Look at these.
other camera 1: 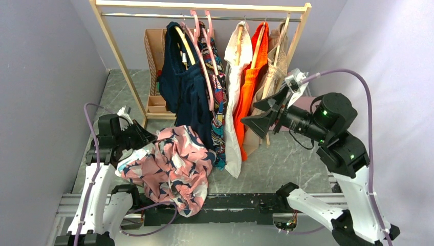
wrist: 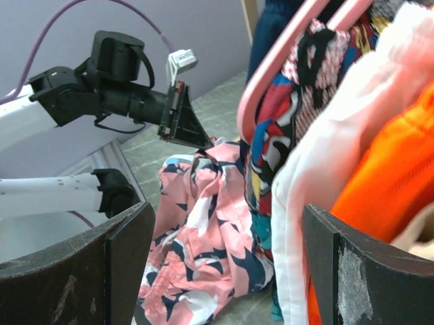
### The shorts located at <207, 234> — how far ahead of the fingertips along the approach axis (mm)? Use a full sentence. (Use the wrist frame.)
For the fingertips to be even with the shorts located at <207, 234>, the arm must advance 168 mm.

